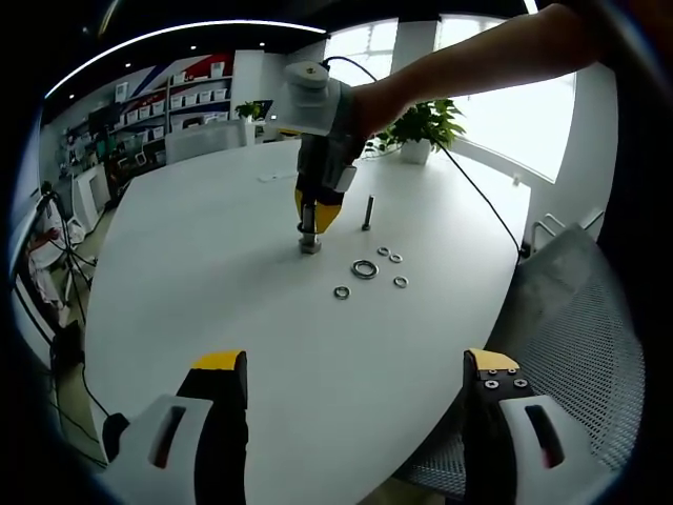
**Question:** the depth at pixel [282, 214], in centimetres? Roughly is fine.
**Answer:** The depth is 39 centimetres.

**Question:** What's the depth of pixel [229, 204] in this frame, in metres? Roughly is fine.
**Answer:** That's 0.40 metres.

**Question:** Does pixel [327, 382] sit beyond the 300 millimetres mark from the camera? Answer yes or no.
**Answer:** No.

